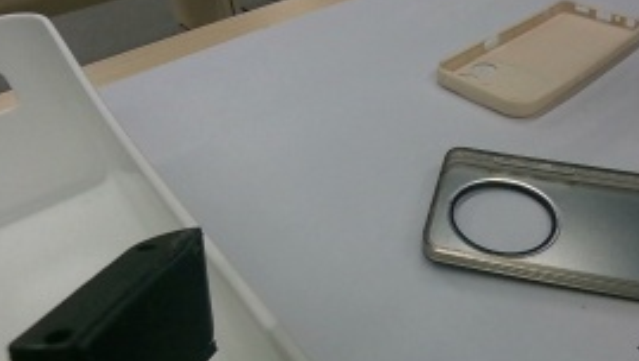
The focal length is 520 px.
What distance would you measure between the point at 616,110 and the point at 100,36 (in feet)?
7.338

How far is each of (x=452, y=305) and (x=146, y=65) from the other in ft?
1.224

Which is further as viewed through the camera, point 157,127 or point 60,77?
point 157,127

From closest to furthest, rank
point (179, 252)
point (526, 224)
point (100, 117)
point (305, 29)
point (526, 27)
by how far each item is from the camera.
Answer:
point (179, 252) → point (100, 117) → point (526, 224) → point (526, 27) → point (305, 29)

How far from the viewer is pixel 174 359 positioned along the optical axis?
0.082 meters

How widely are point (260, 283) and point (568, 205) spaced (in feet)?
0.527

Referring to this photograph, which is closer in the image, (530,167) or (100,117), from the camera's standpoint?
(100,117)

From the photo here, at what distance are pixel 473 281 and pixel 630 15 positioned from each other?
33.2 centimetres

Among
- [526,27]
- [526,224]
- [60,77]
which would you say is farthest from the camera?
[526,27]

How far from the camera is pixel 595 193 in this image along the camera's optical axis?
256 mm

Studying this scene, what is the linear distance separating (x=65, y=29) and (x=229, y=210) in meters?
2.344

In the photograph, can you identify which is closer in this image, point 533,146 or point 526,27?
point 533,146

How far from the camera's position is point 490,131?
311 millimetres

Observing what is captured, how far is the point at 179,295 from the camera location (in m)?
0.084

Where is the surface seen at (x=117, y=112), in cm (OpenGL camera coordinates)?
(-13.8, 4.6, -38.0)

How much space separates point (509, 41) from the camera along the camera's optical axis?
397 mm

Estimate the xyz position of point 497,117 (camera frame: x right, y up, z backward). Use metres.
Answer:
(0.115, 0.041, -0.322)

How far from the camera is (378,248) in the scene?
0.247 m

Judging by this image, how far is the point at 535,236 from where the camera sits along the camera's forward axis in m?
0.240

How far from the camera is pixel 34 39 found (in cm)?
26.8

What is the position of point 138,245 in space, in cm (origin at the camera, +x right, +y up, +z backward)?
(-3.0, -1.1, -9.0)

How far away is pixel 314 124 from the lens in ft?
1.113

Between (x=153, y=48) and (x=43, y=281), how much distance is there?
310 millimetres
